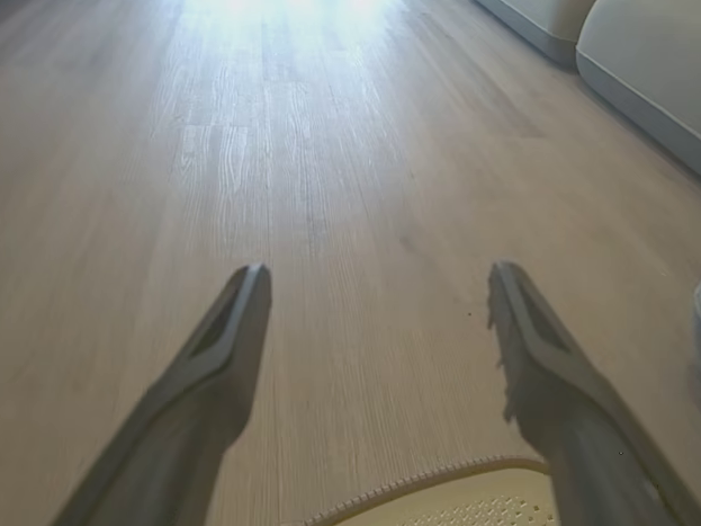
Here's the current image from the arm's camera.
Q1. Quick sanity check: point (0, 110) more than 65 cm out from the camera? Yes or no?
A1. Yes

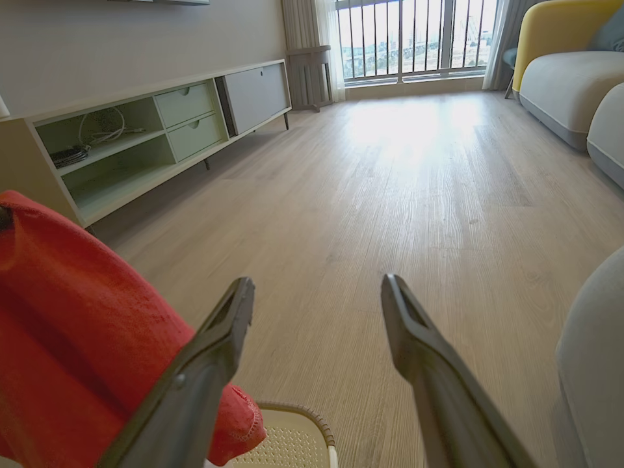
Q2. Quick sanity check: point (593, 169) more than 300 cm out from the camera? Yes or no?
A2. No

